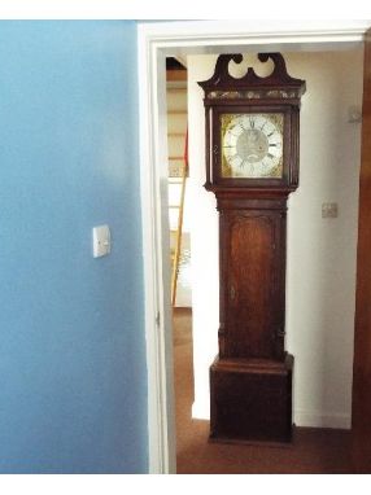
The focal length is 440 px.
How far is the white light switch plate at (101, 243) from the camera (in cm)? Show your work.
Edge pixels: (101, 225), (101, 257)
Real size ~ 7.8 cm
Apparent size = 257 - 225 = 32 px
Distance from the camera = focal length * real size / apparent size = 440 * 7.8 / 32 = 107.2 cm
